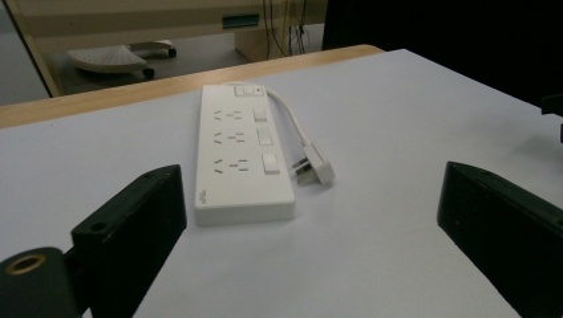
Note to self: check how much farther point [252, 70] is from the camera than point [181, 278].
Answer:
approximately 33.2 centimetres
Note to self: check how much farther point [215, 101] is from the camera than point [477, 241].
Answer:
approximately 27.8 centimetres
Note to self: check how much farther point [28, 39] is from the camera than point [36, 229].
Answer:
approximately 87.3 centimetres
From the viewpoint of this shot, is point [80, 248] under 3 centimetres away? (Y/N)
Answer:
N
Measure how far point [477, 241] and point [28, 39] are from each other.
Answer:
approximately 152.7 centimetres
